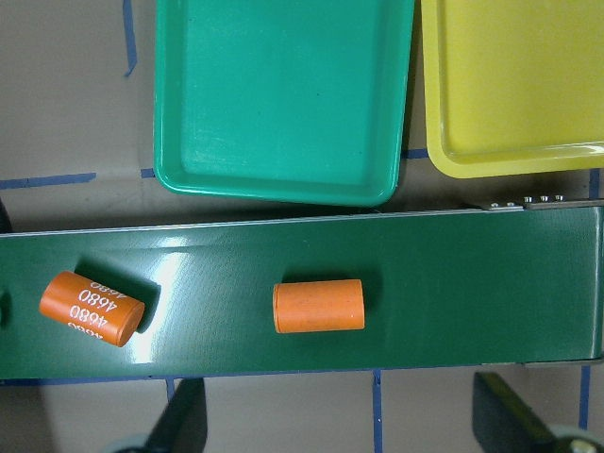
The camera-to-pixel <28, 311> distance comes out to 0.437 meters.
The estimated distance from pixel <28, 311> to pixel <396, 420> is 0.421 meters.
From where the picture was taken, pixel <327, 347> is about 0.429 meters away.
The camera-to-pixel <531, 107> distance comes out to 0.455 meters.
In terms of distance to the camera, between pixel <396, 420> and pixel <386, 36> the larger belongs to pixel <396, 420>.
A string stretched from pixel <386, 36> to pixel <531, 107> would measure 0.169 meters.
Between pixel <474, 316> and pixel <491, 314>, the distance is 0.016 meters.
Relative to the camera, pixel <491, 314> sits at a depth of 0.416 meters.
